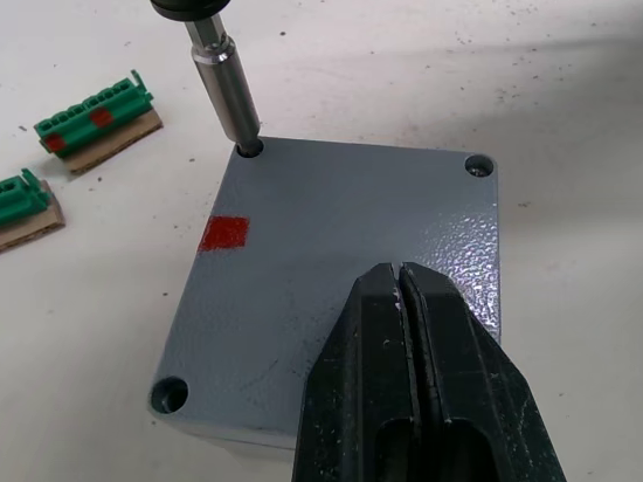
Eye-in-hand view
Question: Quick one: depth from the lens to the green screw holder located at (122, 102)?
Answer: 0.20 metres

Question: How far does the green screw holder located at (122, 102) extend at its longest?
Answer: 0.05 metres

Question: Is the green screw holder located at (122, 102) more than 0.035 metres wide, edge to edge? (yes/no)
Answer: no

